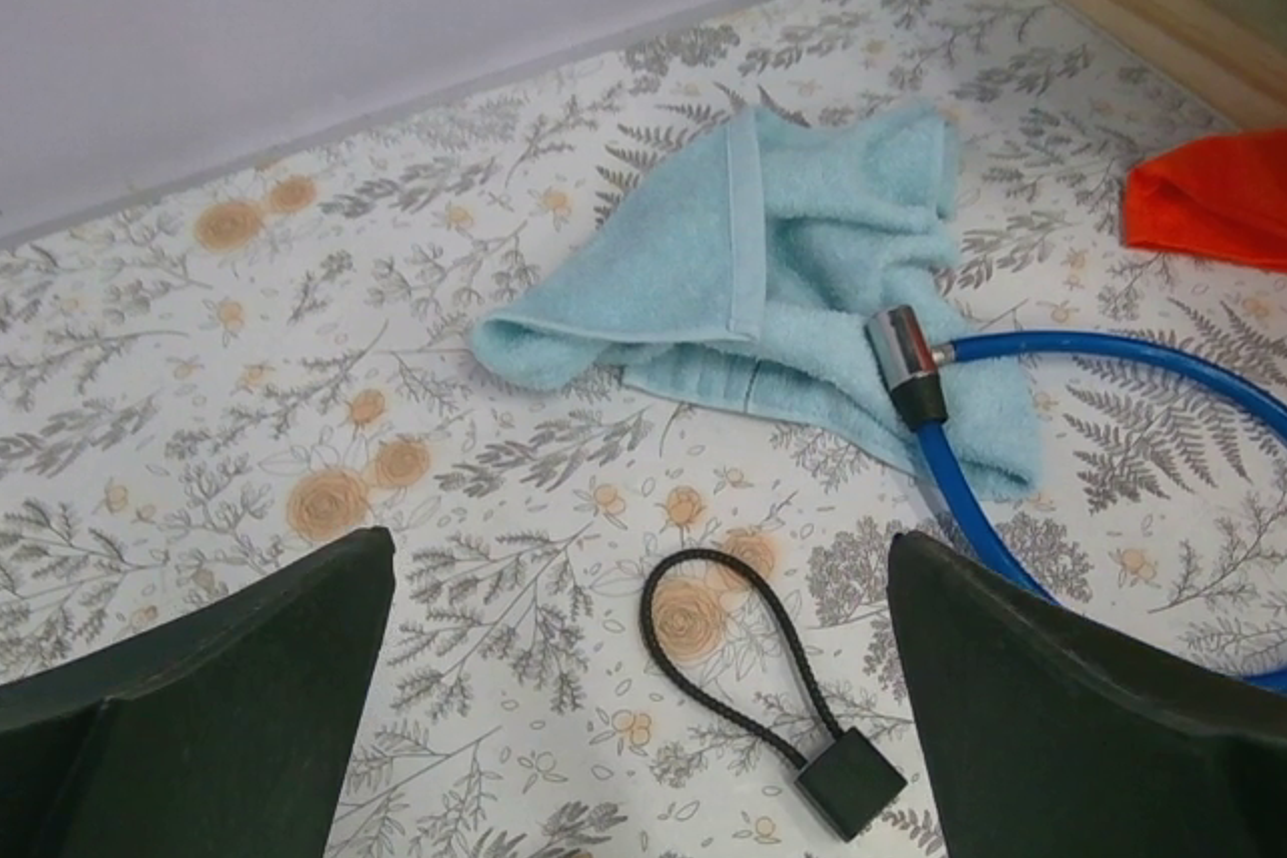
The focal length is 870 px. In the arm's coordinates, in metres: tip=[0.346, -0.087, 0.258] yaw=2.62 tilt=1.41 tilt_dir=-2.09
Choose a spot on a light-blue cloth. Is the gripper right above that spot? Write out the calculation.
Light-blue cloth: pixel (776, 237)
Going straight down, the gripper lands at: (665, 782)
Offset right in the image ≈ 0.062 m
Offset up in the image ≈ 0.269 m
Image right, in the arm's axes = (cos(yaw), sin(yaw)) = (cos(2.62), sin(2.62)) = (-0.867, 0.498)
Image up, in the arm's axes = (-sin(yaw), cos(yaw)) = (-0.498, -0.867)
Move = offset right * image right + offset up * image up = 0.062 * (-0.867, 0.498) + 0.269 * (-0.498, -0.867) = (-0.188, -0.202) m
New position = tip + move = (0.346, -0.087) + (-0.188, -0.202) = (0.158, -0.289) m
Length of the move = sqrt((-0.188)^2 + (-0.202)^2) = 0.276 m
Lined up (within 0.02 m)? 0.276 >= 0.02, so no
